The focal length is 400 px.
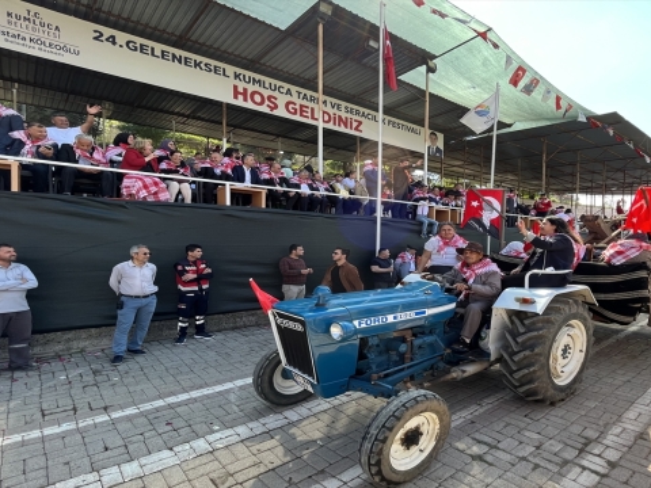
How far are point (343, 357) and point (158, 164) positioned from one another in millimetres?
4881

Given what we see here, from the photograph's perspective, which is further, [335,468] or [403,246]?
[403,246]

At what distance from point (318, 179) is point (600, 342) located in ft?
19.0

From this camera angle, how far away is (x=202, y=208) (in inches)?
244

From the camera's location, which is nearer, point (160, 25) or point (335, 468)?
point (335, 468)

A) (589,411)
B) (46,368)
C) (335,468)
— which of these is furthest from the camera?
(46,368)

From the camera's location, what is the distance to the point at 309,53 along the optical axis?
30.7 feet

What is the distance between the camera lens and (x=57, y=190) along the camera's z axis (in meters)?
5.82

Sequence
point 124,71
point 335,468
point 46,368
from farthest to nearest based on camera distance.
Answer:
1. point 124,71
2. point 46,368
3. point 335,468

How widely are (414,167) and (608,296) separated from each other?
15049 millimetres

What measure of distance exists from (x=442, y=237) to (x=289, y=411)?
425cm

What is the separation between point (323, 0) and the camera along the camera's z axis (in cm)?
735

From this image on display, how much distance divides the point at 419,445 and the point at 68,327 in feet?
15.2

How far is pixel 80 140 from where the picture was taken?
5.98 m

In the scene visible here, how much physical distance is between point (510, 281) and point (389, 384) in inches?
72.8

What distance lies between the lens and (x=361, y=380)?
2956 mm

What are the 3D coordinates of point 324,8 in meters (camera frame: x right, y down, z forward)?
(0.01, -4.39, 7.48)

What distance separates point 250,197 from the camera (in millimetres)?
7849

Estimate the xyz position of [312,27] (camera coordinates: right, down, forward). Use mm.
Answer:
(-241, -4532, 8415)

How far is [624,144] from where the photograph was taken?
13.6 meters

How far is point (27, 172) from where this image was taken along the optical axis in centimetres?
555

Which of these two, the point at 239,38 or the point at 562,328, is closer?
the point at 562,328

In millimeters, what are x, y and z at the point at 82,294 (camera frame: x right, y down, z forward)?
(-3036, 641, 5287)
